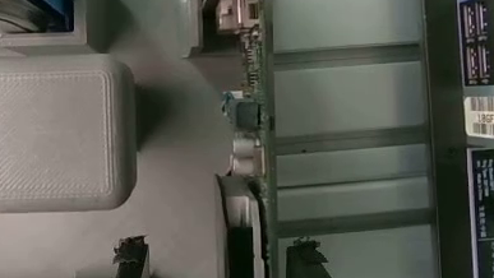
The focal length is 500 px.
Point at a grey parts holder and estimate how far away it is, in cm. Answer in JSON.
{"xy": [54, 116], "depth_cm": 9.0}
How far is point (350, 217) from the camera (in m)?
0.240
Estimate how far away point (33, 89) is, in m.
0.090
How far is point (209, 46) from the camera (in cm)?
21.2
